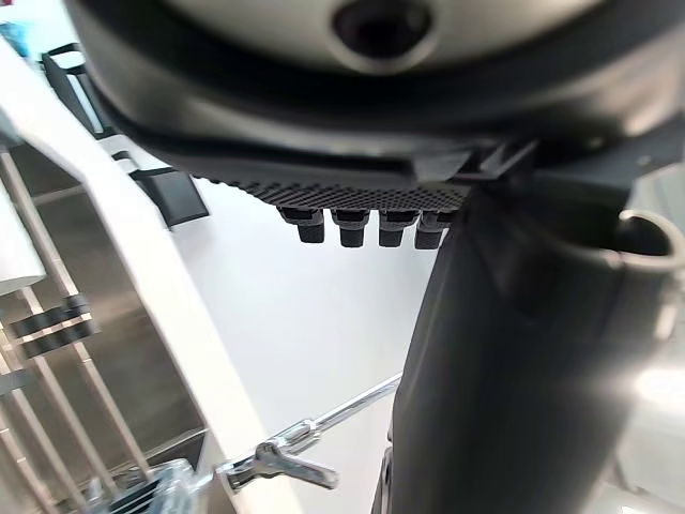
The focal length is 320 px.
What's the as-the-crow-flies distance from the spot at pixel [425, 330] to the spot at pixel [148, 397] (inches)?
19.6 in

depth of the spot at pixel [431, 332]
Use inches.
2.4 in

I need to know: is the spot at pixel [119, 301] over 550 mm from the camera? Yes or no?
no

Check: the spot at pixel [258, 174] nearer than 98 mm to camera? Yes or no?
yes

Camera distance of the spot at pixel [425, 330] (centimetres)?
6.5 cm

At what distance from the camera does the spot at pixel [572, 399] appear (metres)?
0.048 m

